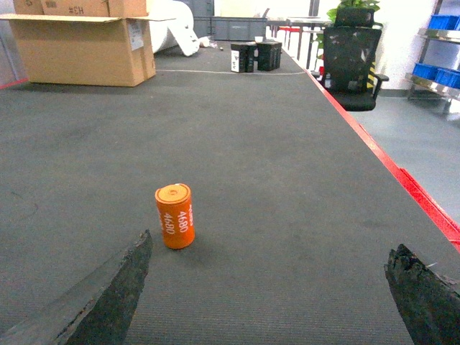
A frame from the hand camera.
Question: How far is it from the fingertips to the round orange plastic cap at (169,194), in inches? Just the number.
Answer: 11.2

